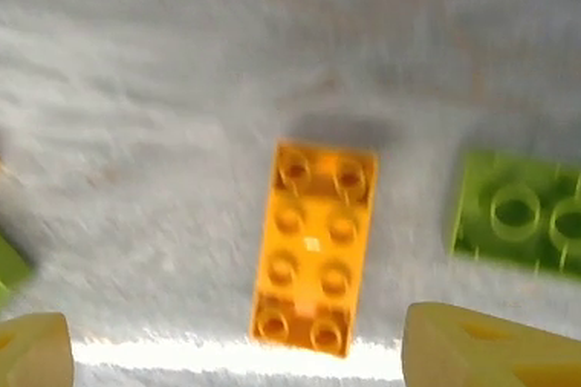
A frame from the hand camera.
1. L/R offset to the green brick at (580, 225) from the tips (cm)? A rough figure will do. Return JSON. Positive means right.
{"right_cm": 10}
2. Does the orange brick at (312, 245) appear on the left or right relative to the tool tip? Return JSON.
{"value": "right"}
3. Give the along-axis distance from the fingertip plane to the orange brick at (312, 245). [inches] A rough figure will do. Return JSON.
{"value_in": 3}
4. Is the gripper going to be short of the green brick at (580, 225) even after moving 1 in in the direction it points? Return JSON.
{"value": true}
